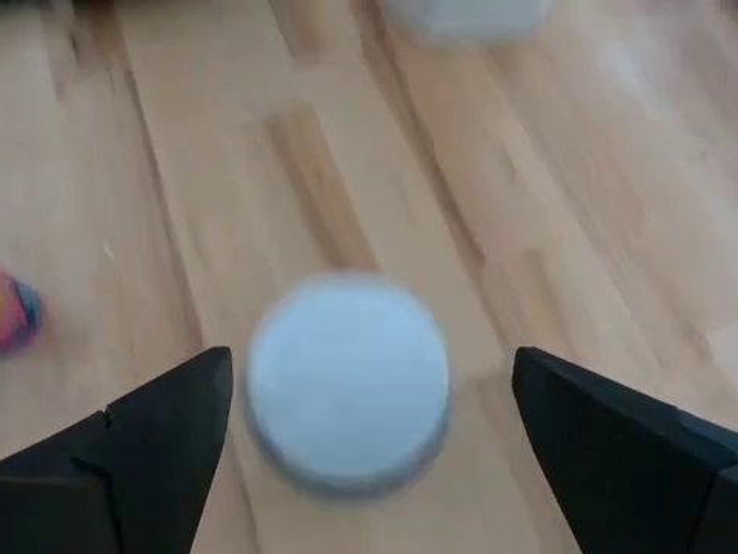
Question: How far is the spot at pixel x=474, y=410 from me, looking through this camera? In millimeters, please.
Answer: ~236 mm

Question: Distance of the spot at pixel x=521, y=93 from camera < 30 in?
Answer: yes

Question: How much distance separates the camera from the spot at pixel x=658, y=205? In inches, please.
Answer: ~11.2 in

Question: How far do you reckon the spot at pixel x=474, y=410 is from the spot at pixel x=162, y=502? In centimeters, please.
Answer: ~18.6 cm

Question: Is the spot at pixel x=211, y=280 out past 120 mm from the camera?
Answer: yes

